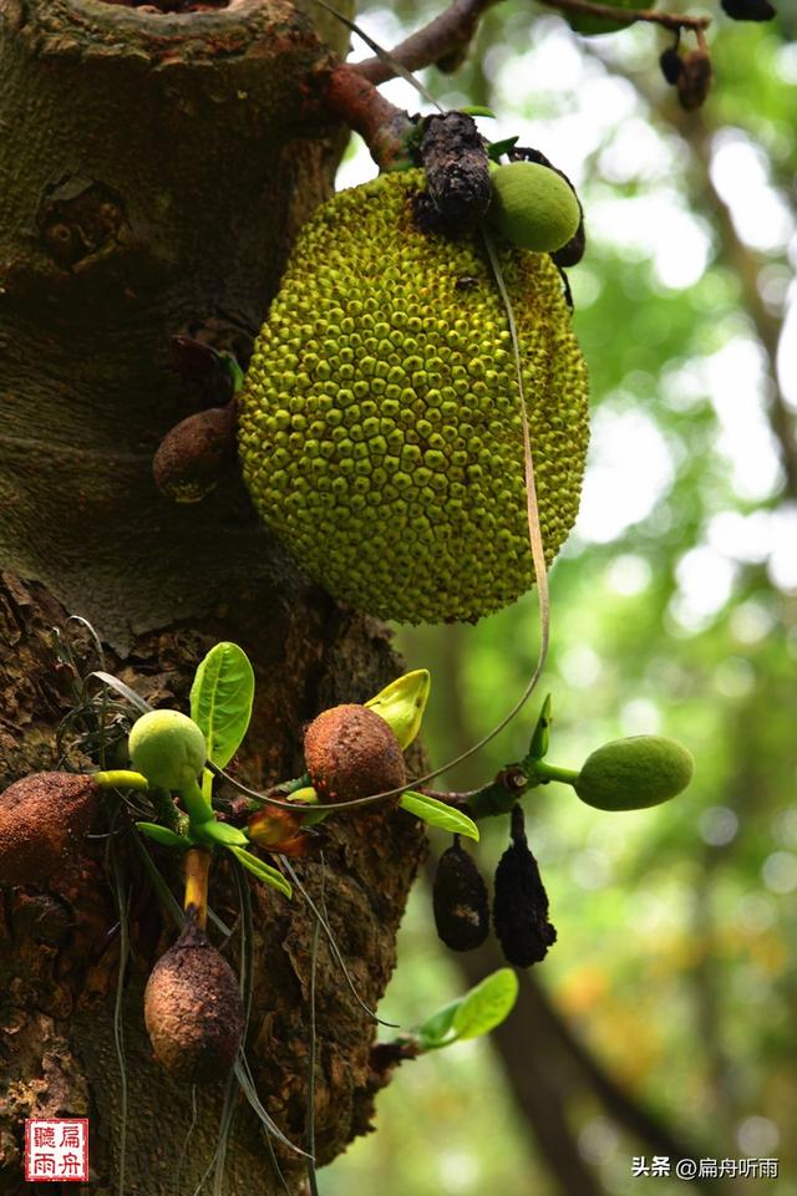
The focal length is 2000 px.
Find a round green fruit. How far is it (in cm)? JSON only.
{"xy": [410, 410], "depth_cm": 91.8}
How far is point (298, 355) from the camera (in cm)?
93.8
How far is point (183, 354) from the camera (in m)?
0.99
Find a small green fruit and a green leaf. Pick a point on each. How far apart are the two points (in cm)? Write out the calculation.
Small green fruit: at (634, 773), depth ≈ 89.6 cm
Green leaf: at (223, 700), depth ≈ 86.6 cm
Gap across the image ≈ 18.5 cm
Depth gap = 89.6 - 86.6 = 3.0 cm
Total distance = sqrt(gap across the image^2 + depth gap^2) = sqrt(18.5^2 + 3.0^2) = 18.7 cm
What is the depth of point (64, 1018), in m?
0.84
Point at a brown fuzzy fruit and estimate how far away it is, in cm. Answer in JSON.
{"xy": [193, 1009], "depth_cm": 77.2}
